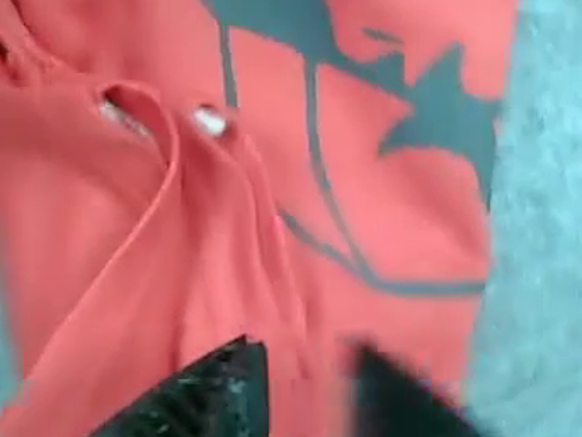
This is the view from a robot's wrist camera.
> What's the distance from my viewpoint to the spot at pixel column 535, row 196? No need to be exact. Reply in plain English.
Roughly 21 cm from the viewpoint.
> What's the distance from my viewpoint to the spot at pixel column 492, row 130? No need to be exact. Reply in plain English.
Roughly 19 cm from the viewpoint.
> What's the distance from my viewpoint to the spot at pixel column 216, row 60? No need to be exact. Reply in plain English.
Roughly 17 cm from the viewpoint.
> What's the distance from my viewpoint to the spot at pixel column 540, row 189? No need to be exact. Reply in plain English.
Roughly 21 cm from the viewpoint.
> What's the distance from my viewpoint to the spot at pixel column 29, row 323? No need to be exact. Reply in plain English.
Roughly 19 cm from the viewpoint.
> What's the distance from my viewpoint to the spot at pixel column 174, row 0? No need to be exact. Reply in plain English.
Roughly 17 cm from the viewpoint.
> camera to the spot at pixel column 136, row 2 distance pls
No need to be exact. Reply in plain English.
Close to 17 cm.
